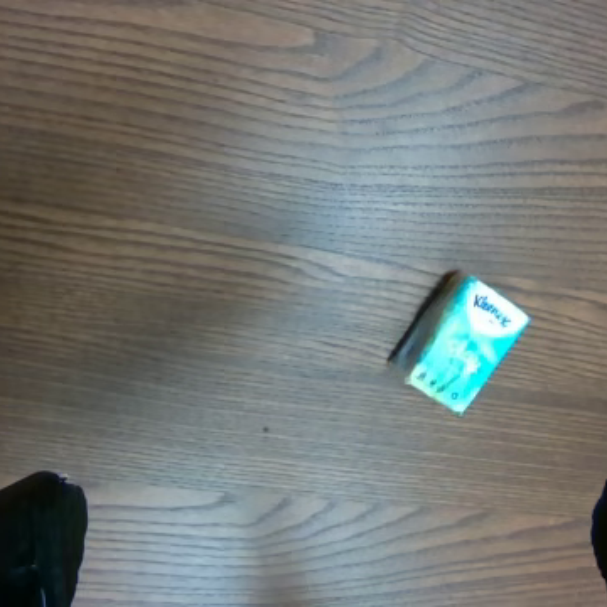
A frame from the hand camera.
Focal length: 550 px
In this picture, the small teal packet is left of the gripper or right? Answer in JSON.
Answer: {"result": "right"}
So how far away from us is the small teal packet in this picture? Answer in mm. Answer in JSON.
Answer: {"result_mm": 324}
